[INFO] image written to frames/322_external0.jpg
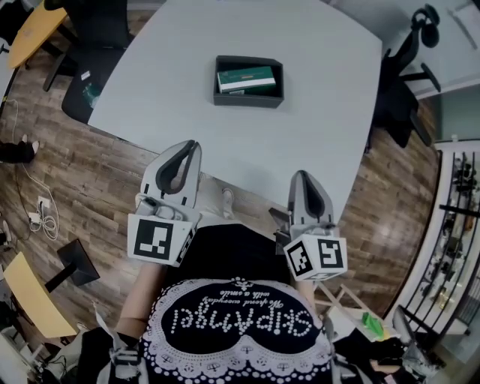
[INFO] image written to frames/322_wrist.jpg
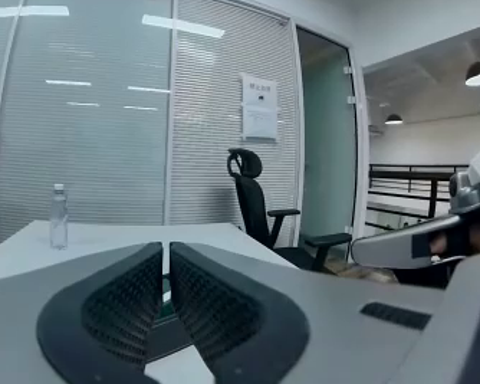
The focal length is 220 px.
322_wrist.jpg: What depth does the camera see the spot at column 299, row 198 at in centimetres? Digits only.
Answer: 186.7
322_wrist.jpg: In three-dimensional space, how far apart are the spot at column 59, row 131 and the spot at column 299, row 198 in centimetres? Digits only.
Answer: 180.8
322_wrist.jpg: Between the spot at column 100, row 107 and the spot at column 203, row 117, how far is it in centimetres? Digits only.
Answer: 67.0
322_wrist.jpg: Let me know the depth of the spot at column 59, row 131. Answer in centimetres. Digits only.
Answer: 90.2
